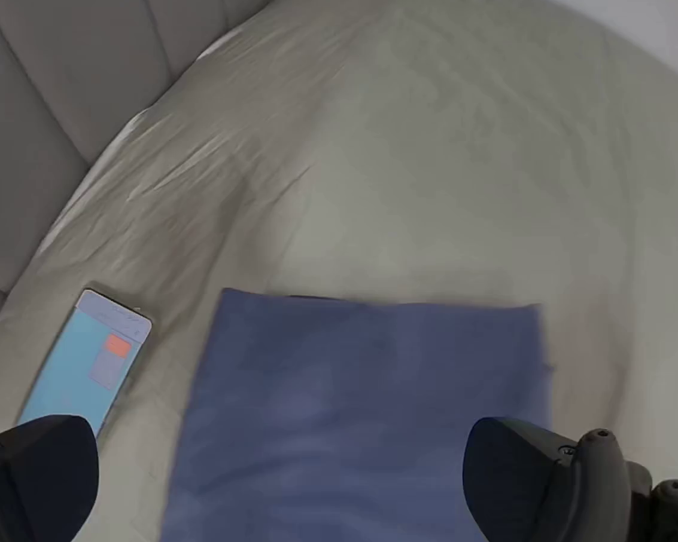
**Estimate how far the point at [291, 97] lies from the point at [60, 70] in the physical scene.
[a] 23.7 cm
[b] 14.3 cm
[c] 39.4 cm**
[a] 23.7 cm

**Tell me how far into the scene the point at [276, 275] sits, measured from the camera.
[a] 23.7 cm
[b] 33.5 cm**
[a] 23.7 cm

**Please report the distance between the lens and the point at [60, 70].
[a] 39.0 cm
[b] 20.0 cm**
[b] 20.0 cm

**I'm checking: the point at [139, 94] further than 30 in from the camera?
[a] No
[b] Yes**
[a] No

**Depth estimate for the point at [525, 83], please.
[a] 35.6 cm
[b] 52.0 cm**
[a] 35.6 cm

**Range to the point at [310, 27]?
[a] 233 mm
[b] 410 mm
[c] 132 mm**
[b] 410 mm

